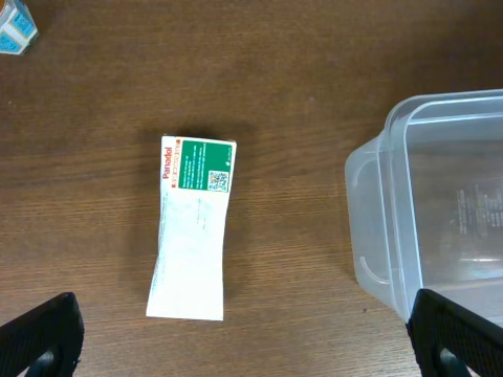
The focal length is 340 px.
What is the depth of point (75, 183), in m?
0.25
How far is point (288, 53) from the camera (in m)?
0.27
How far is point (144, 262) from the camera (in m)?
0.25
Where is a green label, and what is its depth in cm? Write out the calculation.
Position in the image: (204, 156)
Opposite edges: (181, 163), (230, 168)
Span in the image = sqrt((230 - 181)^2 + (168 - 163)^2) = 49 px
Actual span: about 3.3 cm
Distance = focal length * actual span / span in the image = 340 * 3.3 / 49 = 22.9 cm
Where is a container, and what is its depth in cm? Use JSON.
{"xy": [465, 177], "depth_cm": 27.5}
